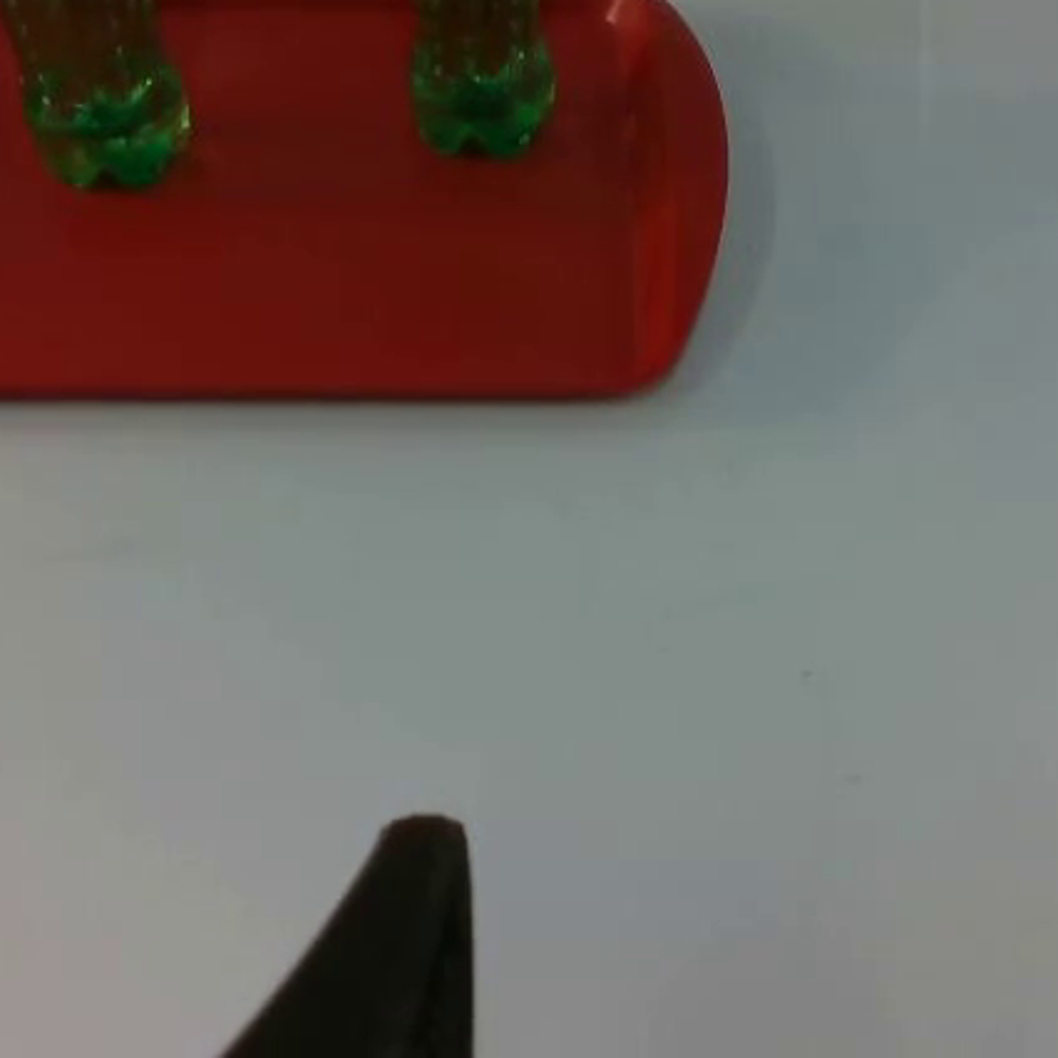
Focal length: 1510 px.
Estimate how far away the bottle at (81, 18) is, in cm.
54.2
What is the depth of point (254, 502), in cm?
50.5
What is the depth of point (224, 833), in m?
0.42
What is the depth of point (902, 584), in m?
0.48
